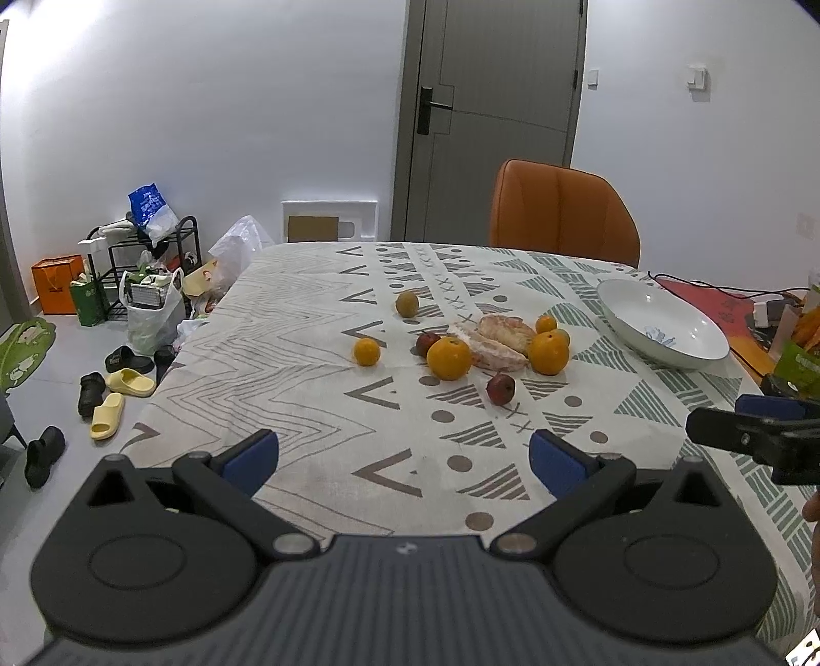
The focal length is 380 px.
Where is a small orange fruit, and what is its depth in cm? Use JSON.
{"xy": [448, 357], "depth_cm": 32.3}
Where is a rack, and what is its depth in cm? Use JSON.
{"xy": [109, 281], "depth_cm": 165.9}
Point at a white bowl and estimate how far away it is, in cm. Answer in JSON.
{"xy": [650, 317], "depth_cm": 47.1}
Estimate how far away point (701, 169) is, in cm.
85.4
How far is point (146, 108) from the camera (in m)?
1.289
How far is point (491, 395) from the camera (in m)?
0.307
